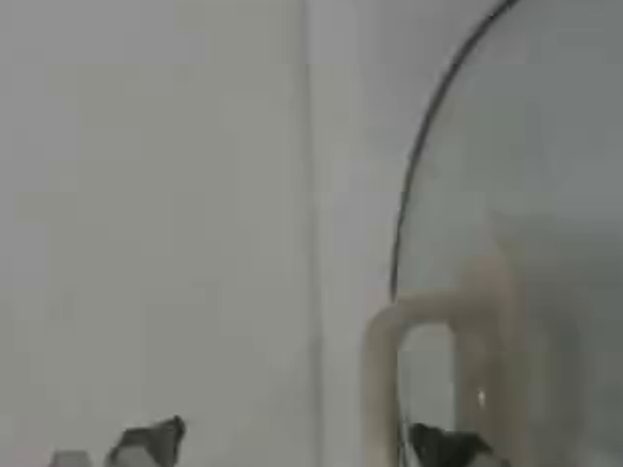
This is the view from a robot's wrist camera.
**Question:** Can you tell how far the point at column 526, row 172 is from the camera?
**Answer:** 24.1 centimetres

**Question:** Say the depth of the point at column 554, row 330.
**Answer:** 23.2 centimetres

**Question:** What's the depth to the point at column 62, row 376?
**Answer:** 49.5 centimetres

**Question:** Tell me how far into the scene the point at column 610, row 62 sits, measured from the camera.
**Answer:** 19.8 centimetres

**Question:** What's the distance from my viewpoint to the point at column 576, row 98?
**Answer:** 21.3 centimetres

